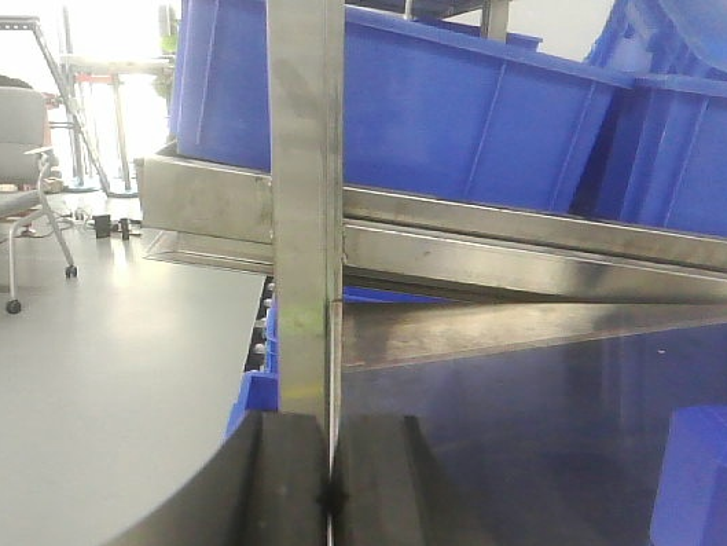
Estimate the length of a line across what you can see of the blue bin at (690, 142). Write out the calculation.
True size ≈ 14.3 cm
Edge pixels: (679, 228), (700, 79)
Size in the image = √((700 − 679)² + (228 − 79)²) = 150 px
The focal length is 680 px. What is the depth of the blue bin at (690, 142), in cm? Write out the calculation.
Distance = focal length × true size / size in the image = 680 × 14.3 / 150 = 64.8 cm
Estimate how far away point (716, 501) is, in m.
0.27
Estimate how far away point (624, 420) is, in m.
0.42
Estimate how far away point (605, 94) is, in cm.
69.5
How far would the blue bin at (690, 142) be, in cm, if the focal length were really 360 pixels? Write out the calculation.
Distance = focal length × true size / size in the image = 360 × 14.3 / 150 = 34.3 cm
